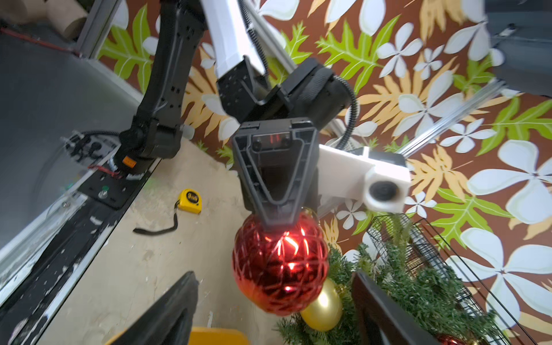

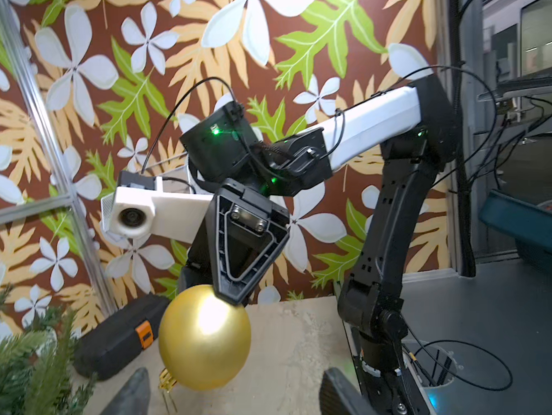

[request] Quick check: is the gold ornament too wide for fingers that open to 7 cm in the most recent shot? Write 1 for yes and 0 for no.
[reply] 0
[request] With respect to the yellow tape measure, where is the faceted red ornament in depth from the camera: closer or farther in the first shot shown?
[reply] Closer.
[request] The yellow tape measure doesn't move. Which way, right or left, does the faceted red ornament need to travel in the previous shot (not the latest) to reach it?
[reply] Left.
